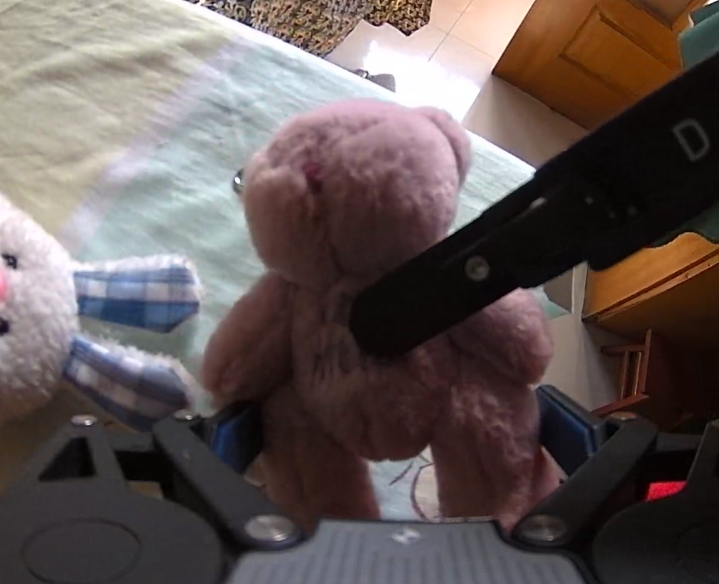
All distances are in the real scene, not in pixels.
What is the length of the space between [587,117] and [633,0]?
1.466 ft

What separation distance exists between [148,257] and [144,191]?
1.54 inches

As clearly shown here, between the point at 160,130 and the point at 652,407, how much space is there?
1107mm

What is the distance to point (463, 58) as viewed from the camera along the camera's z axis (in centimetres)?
130.6

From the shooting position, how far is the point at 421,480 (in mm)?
168

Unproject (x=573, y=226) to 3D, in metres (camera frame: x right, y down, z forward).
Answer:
(0.032, -0.010, 0.064)

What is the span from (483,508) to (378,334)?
56 mm

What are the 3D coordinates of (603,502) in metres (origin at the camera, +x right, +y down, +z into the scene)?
(0.039, 0.035, 0.063)

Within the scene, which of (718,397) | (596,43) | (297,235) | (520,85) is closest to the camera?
(297,235)

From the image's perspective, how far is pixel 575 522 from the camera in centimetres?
5.9

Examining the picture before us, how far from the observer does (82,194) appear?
182 millimetres

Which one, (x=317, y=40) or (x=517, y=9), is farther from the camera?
(x=517, y=9)

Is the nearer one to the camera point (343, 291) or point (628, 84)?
point (343, 291)

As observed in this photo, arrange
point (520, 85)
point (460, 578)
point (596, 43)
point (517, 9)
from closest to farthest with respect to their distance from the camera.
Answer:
1. point (460, 578)
2. point (596, 43)
3. point (520, 85)
4. point (517, 9)

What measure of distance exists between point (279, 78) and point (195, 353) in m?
0.143

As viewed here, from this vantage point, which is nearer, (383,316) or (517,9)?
(383,316)

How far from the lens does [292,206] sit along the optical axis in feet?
0.355

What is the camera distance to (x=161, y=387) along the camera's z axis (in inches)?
5.72

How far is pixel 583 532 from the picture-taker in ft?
0.191

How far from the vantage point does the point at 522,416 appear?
0.377ft

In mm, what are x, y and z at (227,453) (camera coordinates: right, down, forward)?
(-32, 38, 104)

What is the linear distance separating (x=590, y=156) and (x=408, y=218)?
0.054 meters

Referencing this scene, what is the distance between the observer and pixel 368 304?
0.107 metres
